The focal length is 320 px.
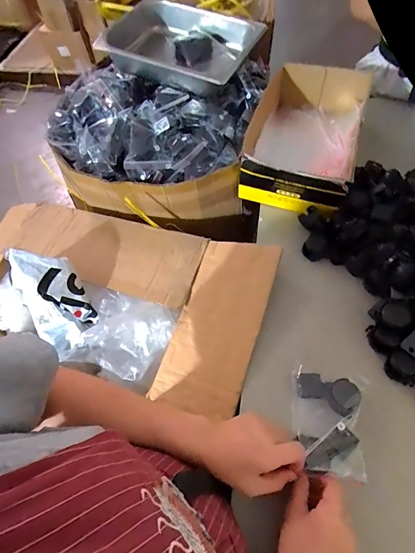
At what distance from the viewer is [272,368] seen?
19.69 inches

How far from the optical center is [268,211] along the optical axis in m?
0.676

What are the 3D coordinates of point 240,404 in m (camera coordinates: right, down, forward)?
(0.051, 0.194, 0.484)

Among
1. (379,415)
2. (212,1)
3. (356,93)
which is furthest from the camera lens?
(212,1)

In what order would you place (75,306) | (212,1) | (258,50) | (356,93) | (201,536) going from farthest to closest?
(212,1) → (258,50) → (356,93) → (75,306) → (201,536)

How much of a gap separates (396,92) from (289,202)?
48.0 cm

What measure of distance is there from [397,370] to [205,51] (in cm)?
81.6

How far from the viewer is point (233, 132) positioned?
0.694m

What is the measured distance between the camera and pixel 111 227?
72.2cm

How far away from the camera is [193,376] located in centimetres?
54.0

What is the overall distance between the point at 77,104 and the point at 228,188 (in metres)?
0.408

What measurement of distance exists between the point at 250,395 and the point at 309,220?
0.340 meters

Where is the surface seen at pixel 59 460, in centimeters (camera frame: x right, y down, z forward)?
(-9.8, 12.2, 21.0)

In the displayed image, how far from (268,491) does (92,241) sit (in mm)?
582

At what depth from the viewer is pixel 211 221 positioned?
30.85 inches

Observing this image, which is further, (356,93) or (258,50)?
(258,50)

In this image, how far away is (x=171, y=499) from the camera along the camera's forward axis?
0.266 meters

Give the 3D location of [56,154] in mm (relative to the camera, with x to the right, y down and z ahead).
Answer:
(-358, -289, 753)

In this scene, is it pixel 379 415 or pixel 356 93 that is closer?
pixel 379 415

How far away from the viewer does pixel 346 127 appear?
713 millimetres

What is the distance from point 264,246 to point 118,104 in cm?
49.7

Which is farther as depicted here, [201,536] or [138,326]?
[138,326]

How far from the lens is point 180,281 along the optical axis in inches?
24.78
